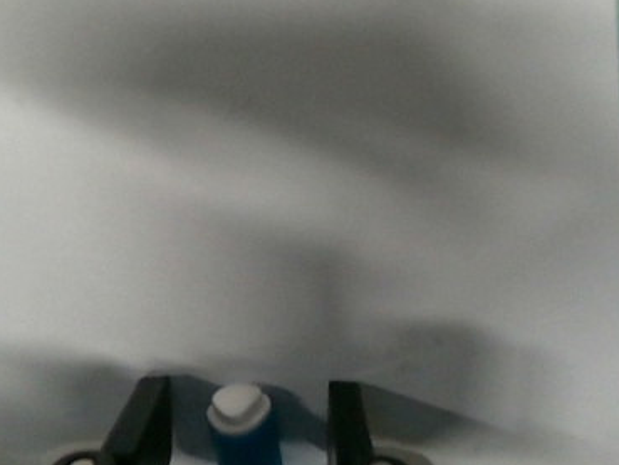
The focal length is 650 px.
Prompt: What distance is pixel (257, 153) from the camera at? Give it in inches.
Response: 5.5

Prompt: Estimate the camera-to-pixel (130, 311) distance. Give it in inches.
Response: 6.1

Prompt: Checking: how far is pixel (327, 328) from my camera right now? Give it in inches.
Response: 6.0

